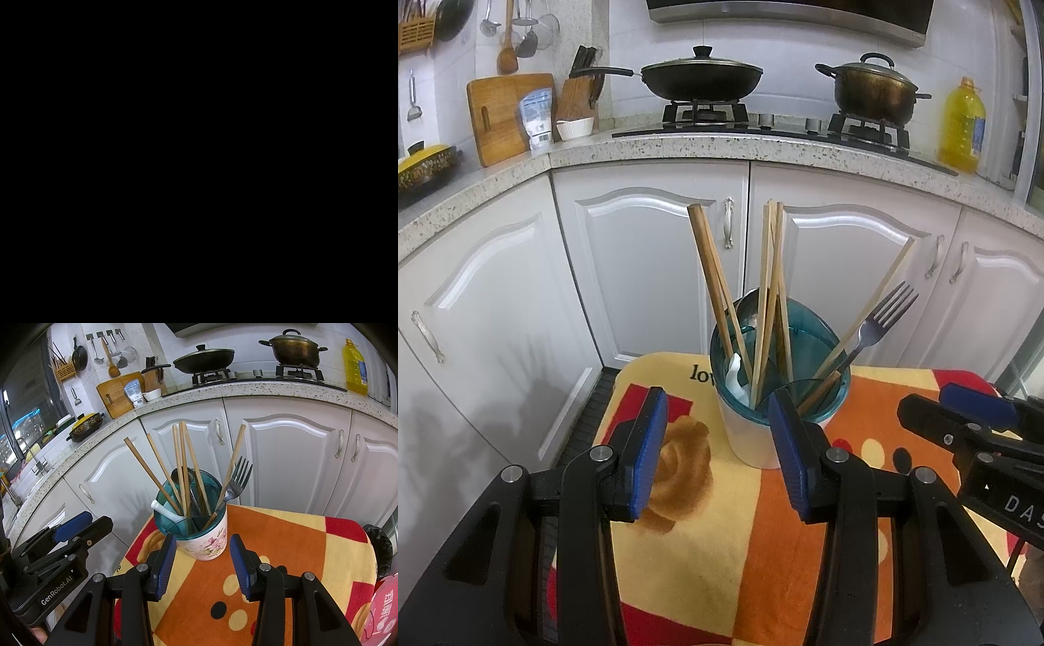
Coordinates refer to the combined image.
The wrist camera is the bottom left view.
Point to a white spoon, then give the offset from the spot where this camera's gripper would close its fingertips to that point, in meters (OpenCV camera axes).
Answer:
(163, 509), offset (-0.064, -0.019, 0.123)

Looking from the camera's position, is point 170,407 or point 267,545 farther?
point 170,407

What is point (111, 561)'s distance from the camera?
0.664 m

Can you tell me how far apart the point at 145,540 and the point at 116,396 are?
930 millimetres

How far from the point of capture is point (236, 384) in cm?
35.7

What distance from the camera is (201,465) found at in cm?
73.3

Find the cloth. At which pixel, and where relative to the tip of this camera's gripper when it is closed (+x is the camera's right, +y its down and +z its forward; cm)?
[286,546], offset (17.2, 5.9, 13.4)

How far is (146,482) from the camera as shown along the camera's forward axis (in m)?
0.808

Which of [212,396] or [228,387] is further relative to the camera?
[212,396]

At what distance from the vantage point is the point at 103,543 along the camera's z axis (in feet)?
2.030

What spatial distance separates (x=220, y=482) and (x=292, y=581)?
704 millimetres

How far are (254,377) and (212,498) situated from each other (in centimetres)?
50.1

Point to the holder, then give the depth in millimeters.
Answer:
(201,534), 208 millimeters

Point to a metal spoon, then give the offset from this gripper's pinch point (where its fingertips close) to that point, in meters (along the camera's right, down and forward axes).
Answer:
(174, 476), offset (-0.046, -0.076, 0.134)

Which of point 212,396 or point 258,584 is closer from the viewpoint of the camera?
point 258,584

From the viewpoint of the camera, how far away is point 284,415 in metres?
0.380

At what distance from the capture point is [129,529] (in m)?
0.756

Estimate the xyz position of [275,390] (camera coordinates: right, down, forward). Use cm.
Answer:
(21.6, -31.1, 31.5)

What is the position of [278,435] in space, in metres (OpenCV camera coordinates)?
(0.266, -0.217, 0.443)

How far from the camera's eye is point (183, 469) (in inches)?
9.79

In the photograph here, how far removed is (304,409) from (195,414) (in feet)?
1.301

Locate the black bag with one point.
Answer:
(381, 546)

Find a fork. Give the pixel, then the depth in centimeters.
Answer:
(238,482), 19.2 centimeters
